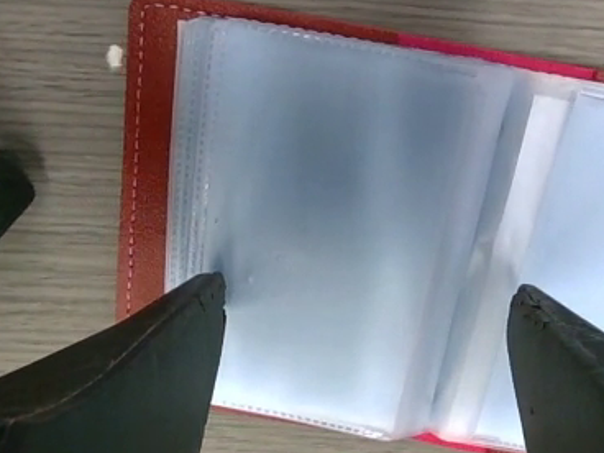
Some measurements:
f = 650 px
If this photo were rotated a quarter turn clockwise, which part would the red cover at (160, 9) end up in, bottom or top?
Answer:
top
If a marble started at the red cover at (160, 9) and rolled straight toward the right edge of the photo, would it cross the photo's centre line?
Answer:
yes
